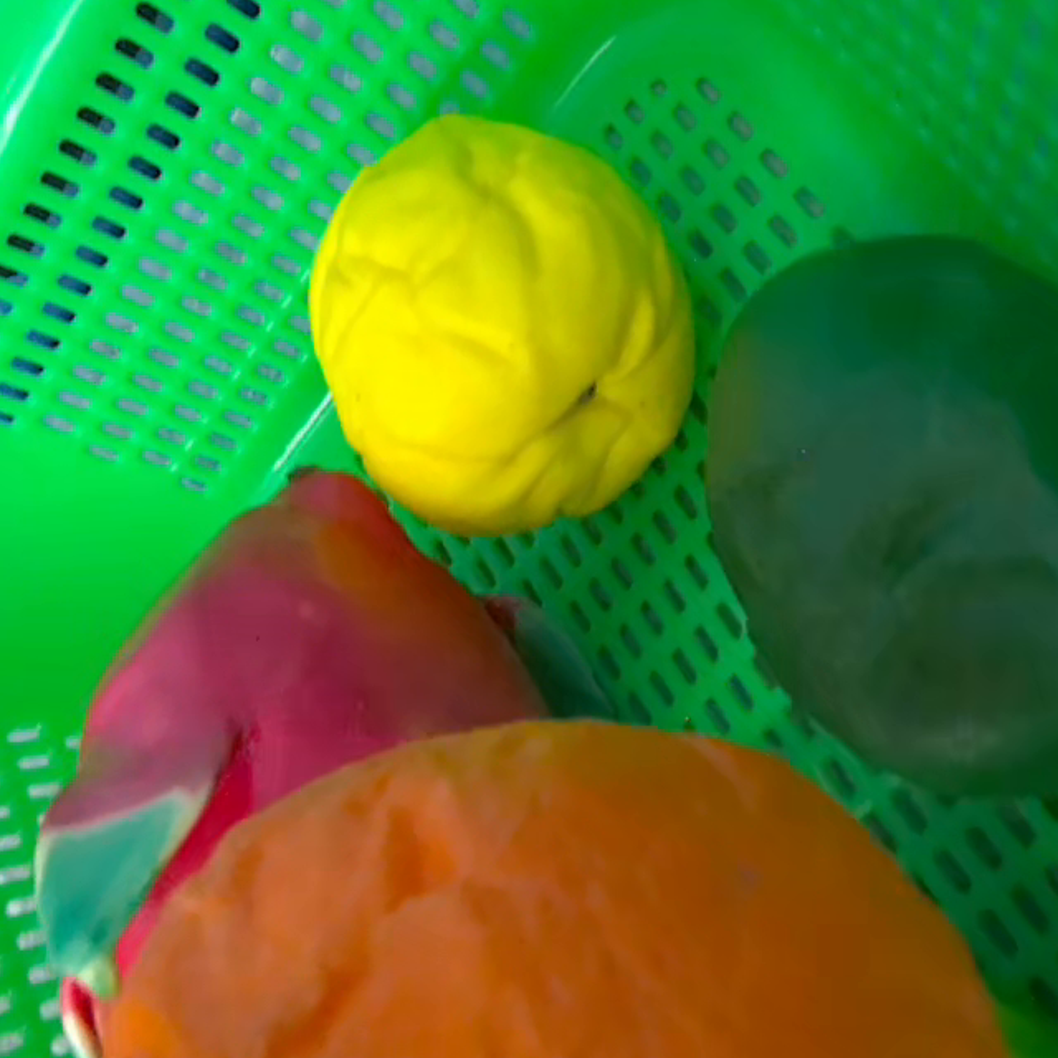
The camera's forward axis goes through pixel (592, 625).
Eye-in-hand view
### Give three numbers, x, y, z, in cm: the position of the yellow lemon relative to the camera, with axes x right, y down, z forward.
(-1.2, -4.8, 18.2)

